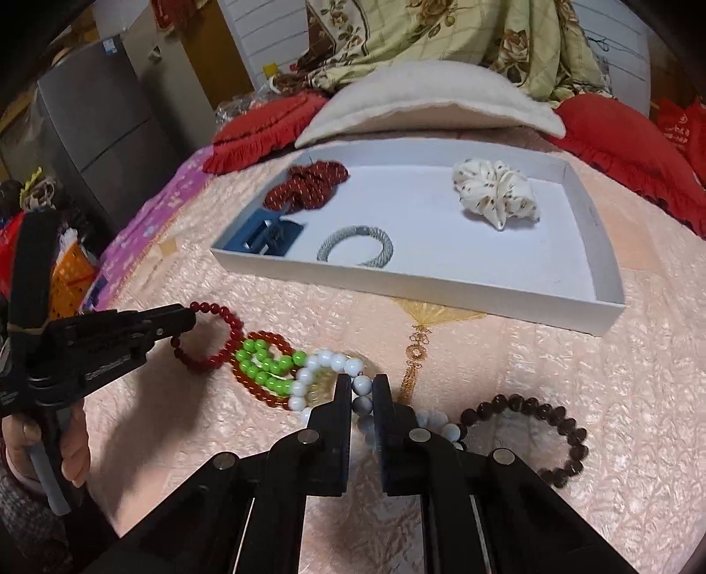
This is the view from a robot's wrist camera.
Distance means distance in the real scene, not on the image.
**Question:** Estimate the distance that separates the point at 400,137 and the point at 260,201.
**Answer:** 9.5 inches

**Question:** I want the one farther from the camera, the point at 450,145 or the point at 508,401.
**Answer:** the point at 450,145

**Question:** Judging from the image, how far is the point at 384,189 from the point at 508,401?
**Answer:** 9.2 inches

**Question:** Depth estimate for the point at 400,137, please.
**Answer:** 13.9 inches

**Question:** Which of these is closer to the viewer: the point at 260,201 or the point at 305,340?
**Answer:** the point at 305,340

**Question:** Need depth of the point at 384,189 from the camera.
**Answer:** 10.4 inches

